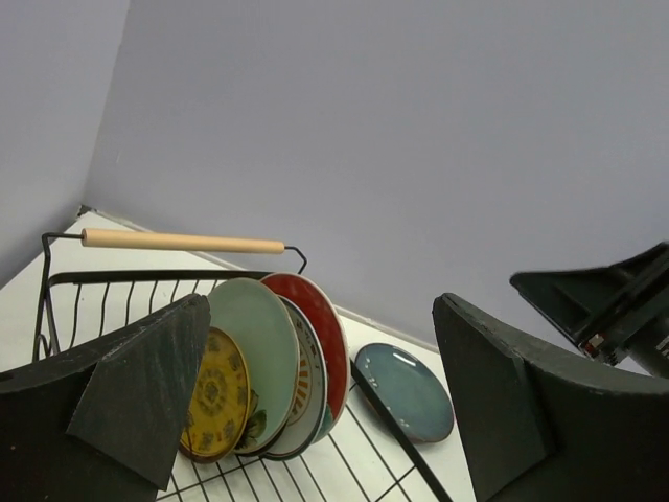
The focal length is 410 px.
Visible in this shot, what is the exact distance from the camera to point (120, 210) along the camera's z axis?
2.493 ft

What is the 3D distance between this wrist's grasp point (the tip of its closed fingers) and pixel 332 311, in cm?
31.0

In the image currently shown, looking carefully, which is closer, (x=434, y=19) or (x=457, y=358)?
(x=457, y=358)

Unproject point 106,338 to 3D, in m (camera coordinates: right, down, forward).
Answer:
(-0.057, 0.020, 0.100)

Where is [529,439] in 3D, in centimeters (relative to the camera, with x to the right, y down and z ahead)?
(3.8, 3.6, 8.0)

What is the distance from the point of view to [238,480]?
0.458m

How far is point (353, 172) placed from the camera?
0.738 metres

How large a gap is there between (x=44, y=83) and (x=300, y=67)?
1.130 feet

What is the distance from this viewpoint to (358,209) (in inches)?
30.63

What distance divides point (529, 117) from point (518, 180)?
114mm

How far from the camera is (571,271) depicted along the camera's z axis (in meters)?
0.340

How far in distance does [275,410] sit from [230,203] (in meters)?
0.442

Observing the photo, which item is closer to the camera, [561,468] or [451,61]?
[561,468]

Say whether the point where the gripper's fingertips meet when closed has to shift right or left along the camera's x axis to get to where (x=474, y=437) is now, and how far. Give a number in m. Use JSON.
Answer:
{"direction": "right", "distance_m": 0.043}

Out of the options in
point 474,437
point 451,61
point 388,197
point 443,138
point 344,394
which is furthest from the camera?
point 388,197

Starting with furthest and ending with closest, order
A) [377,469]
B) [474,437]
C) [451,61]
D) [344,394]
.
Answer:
[451,61] → [377,469] → [344,394] → [474,437]

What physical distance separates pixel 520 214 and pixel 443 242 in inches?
6.08

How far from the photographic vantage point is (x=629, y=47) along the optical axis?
25.22 inches

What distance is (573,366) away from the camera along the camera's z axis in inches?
3.12

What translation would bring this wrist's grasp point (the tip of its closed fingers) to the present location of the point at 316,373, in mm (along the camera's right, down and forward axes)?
(-18, 113, 301)

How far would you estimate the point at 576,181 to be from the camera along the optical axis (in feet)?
2.493

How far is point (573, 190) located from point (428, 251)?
0.294 meters

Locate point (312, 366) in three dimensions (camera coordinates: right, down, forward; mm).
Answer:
(-29, 124, 461)

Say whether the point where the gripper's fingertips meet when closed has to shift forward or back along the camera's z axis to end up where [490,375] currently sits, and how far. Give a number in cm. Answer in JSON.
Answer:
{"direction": "back", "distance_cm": 5.0}

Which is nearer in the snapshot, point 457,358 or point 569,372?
point 569,372

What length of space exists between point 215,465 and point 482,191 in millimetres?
625

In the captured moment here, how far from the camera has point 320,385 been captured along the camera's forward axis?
440 mm
